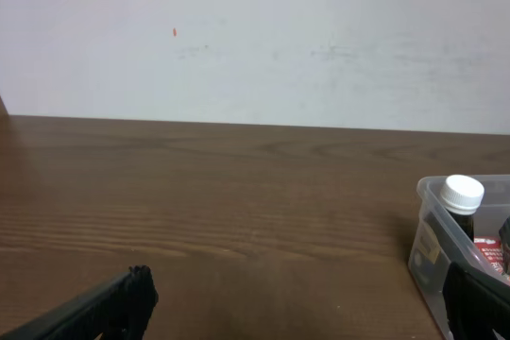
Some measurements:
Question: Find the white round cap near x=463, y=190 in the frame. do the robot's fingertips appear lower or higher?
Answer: lower

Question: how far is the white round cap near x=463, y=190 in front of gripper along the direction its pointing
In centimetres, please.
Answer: ~14.0 centimetres

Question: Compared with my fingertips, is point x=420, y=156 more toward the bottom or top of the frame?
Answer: top

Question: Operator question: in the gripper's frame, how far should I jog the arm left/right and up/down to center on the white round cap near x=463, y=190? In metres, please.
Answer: right by 0.135 metres; down by 0.048 metres

